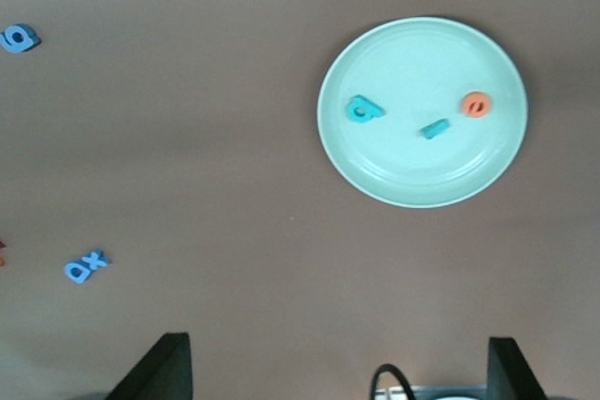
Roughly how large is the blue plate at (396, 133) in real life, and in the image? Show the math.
Actual size ≈ 19.8 cm
Edge pixels: (318, 112), (526, 112)
Size in pixels = 526 - 318 = 208 px
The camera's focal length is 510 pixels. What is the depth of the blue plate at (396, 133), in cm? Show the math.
Depth = focal length × actual size / size in pixels = 510 × 19.8 / 208 = 48.5 cm
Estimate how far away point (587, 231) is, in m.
0.566
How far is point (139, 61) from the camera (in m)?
0.509
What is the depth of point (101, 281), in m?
0.662
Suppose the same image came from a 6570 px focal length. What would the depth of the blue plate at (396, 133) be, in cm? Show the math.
Depth = focal length × actual size / size in pixels = 6570 × 19.8 / 208 = 625.4 cm
